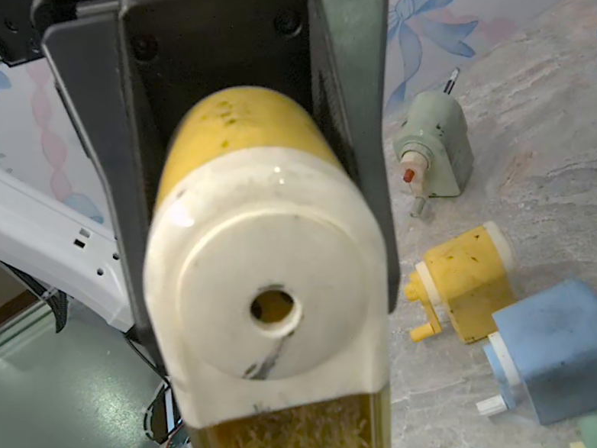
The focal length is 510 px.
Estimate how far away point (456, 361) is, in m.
0.434
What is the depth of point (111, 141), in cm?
11.7
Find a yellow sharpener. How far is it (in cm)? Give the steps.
Position in the image: (266, 247)
Edges: (151, 318), (385, 267)
Size in the image = sqrt((385 - 151)^2 + (318 - 267)^2) = 239 px
Physical size: about 4.4 cm
Distance = focal length * physical size / size in the image = 510 * 4.4 / 239 = 9.4 cm
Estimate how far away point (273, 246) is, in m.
0.087
